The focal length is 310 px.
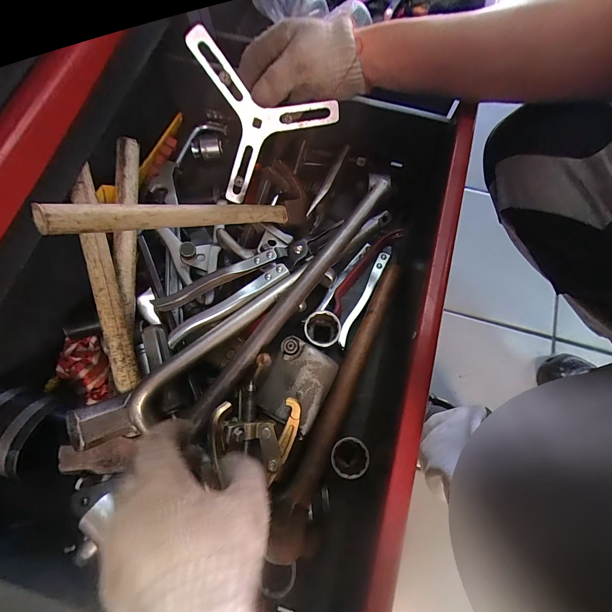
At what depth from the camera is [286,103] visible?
0.365 meters

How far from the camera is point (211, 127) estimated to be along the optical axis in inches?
19.27

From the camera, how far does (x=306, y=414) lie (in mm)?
327

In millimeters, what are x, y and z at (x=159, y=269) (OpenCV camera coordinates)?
(-203, -51, 431)

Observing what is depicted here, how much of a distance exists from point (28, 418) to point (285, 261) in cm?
30.5

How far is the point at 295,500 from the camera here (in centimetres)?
30.4

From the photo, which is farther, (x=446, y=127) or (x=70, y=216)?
(x=446, y=127)

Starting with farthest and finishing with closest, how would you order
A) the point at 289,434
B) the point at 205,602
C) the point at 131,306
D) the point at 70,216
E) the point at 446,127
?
the point at 446,127 > the point at 131,306 > the point at 289,434 > the point at 70,216 > the point at 205,602

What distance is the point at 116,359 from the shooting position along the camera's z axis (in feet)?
1.088

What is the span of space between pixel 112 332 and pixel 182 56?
1.167ft

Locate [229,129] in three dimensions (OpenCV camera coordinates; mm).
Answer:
(-118, -272, 479)

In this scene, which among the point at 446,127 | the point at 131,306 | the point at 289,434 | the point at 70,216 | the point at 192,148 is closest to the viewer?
the point at 70,216

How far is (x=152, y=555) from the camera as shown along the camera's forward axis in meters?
0.178

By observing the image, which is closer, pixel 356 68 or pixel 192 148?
pixel 356 68

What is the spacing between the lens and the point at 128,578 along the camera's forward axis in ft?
0.579

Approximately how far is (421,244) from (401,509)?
33.3 cm

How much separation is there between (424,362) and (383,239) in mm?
207

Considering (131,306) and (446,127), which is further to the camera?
(446,127)

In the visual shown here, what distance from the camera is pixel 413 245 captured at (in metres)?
0.450

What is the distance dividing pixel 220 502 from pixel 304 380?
15.2 cm

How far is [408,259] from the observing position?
43.4 centimetres

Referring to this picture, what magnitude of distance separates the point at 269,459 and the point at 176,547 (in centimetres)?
13.3

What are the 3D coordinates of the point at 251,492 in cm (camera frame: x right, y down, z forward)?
(-3.8, 12.9, 21.6)
